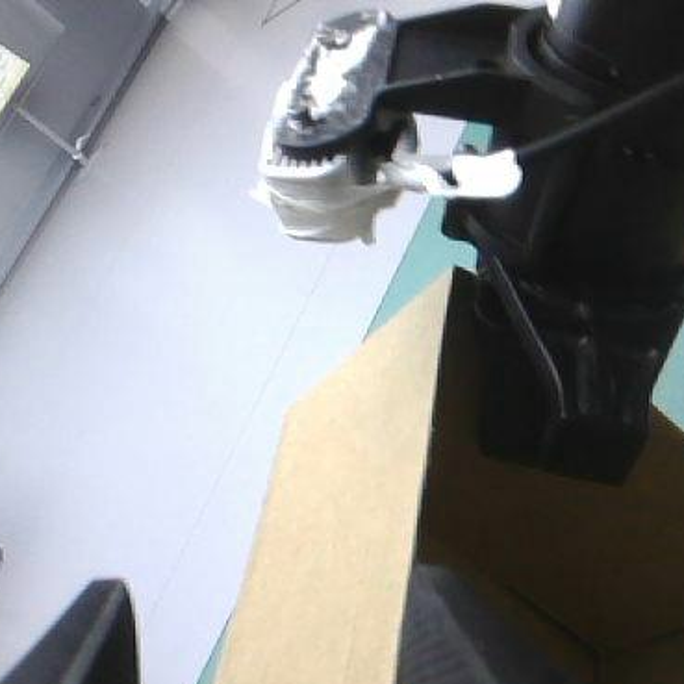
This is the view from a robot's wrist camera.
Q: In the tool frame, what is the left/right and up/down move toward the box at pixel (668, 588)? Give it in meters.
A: The alignment correction needed for the box at pixel (668, 588) in the gripper frame is 0.157 m to the right and 0.122 m down.
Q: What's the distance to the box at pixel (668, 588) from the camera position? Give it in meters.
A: The box at pixel (668, 588) lies at roughly 0.355 m from the camera.
